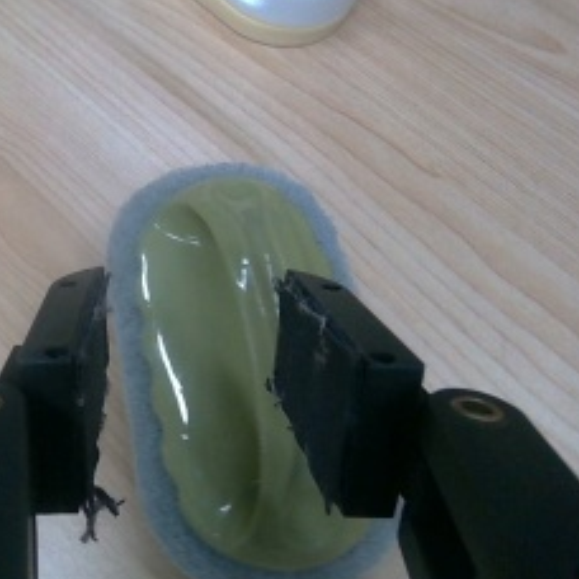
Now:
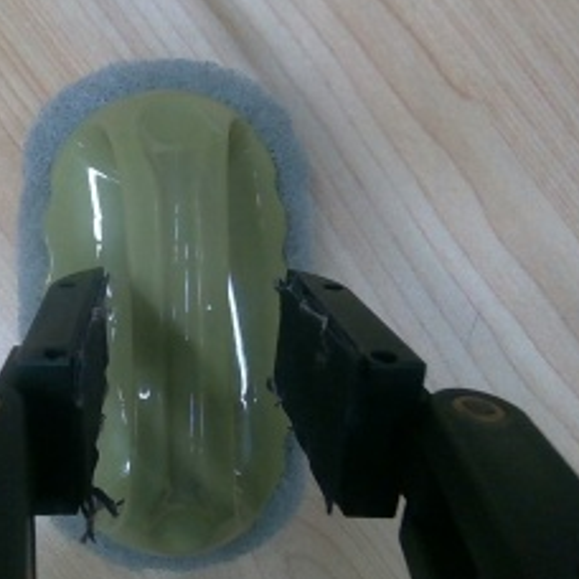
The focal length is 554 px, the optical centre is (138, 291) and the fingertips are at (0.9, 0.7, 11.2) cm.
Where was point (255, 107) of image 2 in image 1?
[284, 188]
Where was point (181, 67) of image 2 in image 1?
[223, 168]
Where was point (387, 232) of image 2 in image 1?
[407, 279]
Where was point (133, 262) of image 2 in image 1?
[208, 312]
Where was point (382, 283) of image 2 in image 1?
[414, 320]
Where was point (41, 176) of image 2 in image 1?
[128, 256]
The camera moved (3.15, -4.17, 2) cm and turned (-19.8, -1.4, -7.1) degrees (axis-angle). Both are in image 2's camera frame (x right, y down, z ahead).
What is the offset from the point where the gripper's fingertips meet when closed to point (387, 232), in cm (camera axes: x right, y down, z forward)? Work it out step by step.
Match in image 1: (407, 279)
Lens distortion: small
With the camera's turn undone = (407, 279) rotated by (19.8, 1.4, 7.1) degrees = (453, 115)
Shift in y = 115 − 232 = -117 px
Pixels from centre = 115 − 291 = -176 px
Depth = (focal length × move down − pixels from centre × move ahead) ÷ shift = (554 × (-4.17) − (-176) × 2) ÷ (-117) = (-2310.18 − (-352)) ÷ (-117) = -1958.18 ÷ (-117) = 16.7 cm
Right of the camera = (x − centre x) × depth ÷ focal length = (387 − 138) × 16.7 ÷ 554 = 7.5 cm
Down from the camera = (y − centre y) × depth ÷ focal length = (232 − 291) × 16.7 ÷ 554 = -1.8 cm
Offset = (right, down, depth) − fingertips = (7.5, -1.8, 16.7) − (0.9, 0.7, 11.2) = (6.6, -2.5, 5.5) cm
If I closed now, would that point be between the fingertips? no
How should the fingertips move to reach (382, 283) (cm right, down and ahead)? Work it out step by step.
Match in image 1: (414, 320)
Lens distortion: small
With the camera's turn undone = (414, 320) rotated by (19.8, 1.4, 7.1) degrees = (447, 161)
Shift in y = 161 − 283 = -122 px
Pixels from centre = 161 − 291 = -130 px
Depth = (focal length × move down − pixels from centre × move ahead) ÷ shift = (554 × (-4.17) − (-130) × 2) ÷ (-122) = (-2310.18 − (-260)) ÷ (-122) = -2050.18 ÷ (-122) = 16.8 cm
Right of the camera = (x − centre x) × depth ÷ focal length = (382 − 138) × 16.8 ÷ 554 = 7.4 cm
Down from the camera = (y − centre y) × depth ÷ focal length = (283 − 291) × 16.8 ÷ 554 = -0.2 cm
Offset = (right, down, depth) − fingertips = (7.4, -0.2, 16.8) − (0.9, 0.7, 11.2) = (6.5, -0.9, 5.6) cm
If I closed now, would that point be between the fingertips? no
